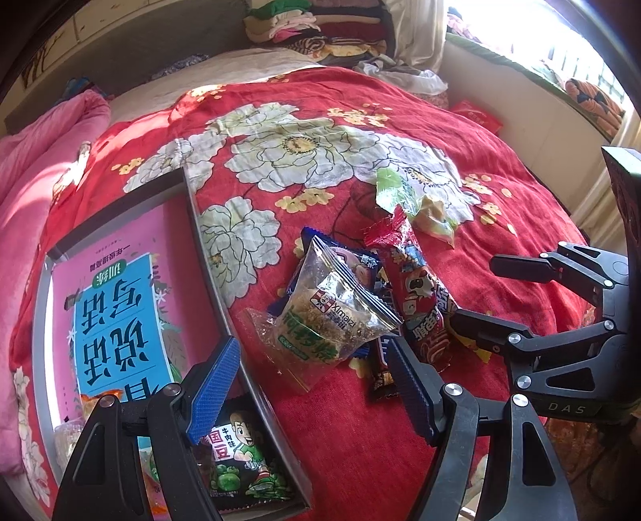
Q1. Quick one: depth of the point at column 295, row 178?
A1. Depth: 9.1 in.

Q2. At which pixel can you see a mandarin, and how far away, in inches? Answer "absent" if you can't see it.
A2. absent

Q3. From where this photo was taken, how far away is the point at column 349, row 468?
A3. That's 4.5 in.

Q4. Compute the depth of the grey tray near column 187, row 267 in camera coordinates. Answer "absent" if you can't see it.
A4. About 7.2 in from the camera.

